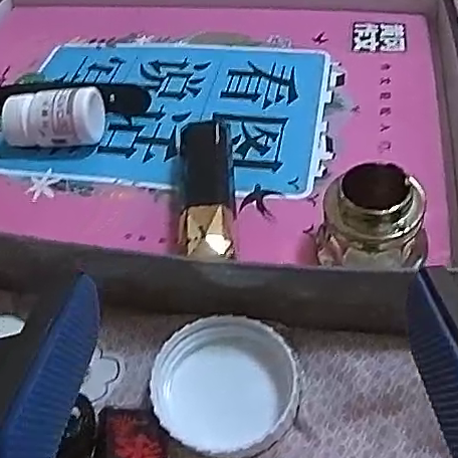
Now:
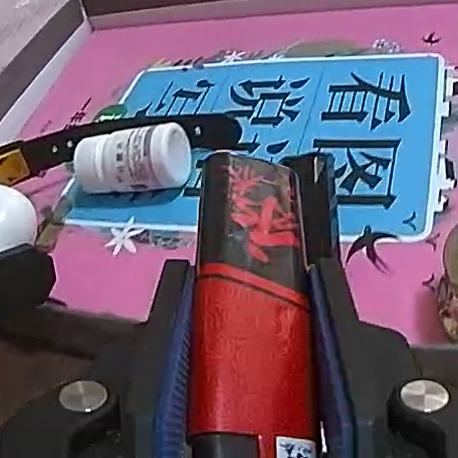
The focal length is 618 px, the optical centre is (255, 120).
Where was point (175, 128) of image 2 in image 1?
[94, 92]
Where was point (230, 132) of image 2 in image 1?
[140, 101]
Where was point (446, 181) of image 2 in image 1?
[326, 153]
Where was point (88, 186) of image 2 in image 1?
[12, 139]
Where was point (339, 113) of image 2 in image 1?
[236, 93]
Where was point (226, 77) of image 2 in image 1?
[136, 56]
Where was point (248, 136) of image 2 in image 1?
[155, 106]
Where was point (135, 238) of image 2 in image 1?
[52, 186]
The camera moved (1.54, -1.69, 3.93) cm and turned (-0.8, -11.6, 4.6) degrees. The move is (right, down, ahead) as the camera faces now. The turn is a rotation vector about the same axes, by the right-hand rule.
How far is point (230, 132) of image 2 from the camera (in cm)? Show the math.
In image 1: (140, 101)
Lens distortion: small
Corrected for the turn = (140, 101) rotated by (0.8, 11.6, -4.6) degrees = (265, 97)
Disparity in x = 265 - 230 = 35 px
Pixels from centre = 265 - 255 = 10 px
Depth = (focal length * move right - pixels from centre * move ahead) / disparity = (618 * 1.54 - 10 * 3.93) / 35 = (951.72 - 39.3) / 35 = 912.42 / 35 = 26.1 cm
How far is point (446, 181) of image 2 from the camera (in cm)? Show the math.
In image 1: (326, 153)
Lens distortion: too large to triangulate
Depth ~ 22.8 cm
